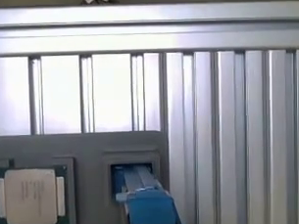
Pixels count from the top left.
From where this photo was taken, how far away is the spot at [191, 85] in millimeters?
303 mm.

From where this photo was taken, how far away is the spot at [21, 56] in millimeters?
295 mm.

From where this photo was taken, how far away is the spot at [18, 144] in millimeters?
287 mm.

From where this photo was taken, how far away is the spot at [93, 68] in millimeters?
298 mm.

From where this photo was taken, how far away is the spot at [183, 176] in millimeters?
300 mm.

